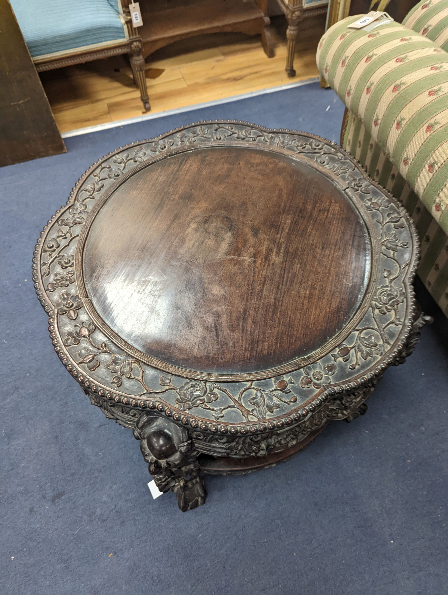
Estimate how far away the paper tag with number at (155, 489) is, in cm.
115.5
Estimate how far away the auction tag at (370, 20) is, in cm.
145.6
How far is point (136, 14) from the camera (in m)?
1.936
